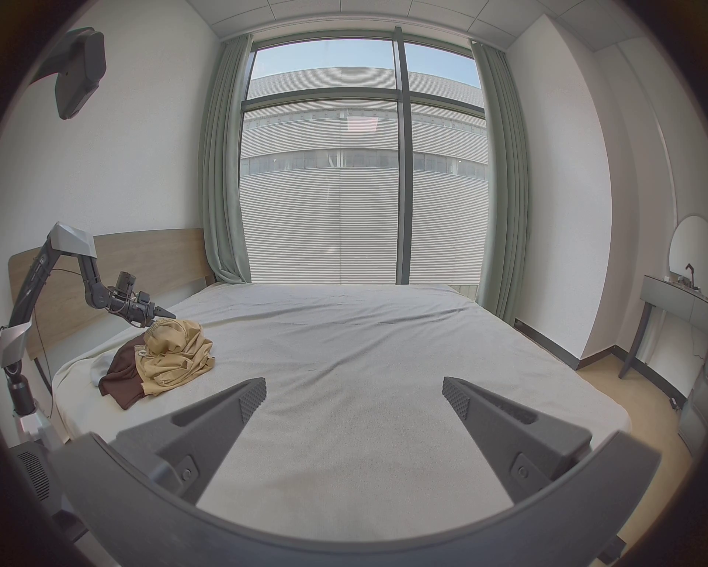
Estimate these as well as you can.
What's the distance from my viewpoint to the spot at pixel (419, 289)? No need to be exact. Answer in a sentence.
From where the picture was taken, the spot at pixel (419, 289) is about 1.4 m away.
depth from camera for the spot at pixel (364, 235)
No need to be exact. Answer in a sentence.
The distance from the camera to the spot at pixel (364, 235) is 1.5 m.
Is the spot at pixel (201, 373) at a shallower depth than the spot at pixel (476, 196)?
Yes.
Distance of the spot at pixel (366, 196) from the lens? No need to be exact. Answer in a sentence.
The z-distance from the camera to the spot at pixel (366, 196) is 1.5 m.
